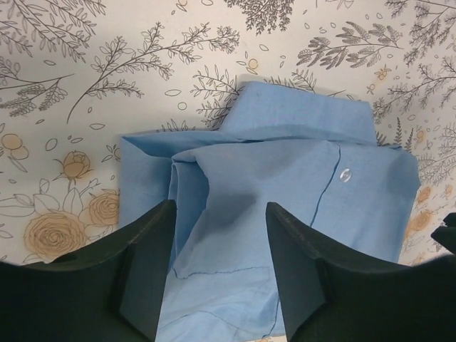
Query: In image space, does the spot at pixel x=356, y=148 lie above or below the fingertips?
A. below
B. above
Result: B.
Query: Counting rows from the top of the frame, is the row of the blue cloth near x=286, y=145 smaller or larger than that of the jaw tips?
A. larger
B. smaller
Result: B.
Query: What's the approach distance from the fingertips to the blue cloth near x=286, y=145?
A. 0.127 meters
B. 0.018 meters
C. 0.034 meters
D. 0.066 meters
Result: D.
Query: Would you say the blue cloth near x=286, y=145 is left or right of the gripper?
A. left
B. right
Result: B.
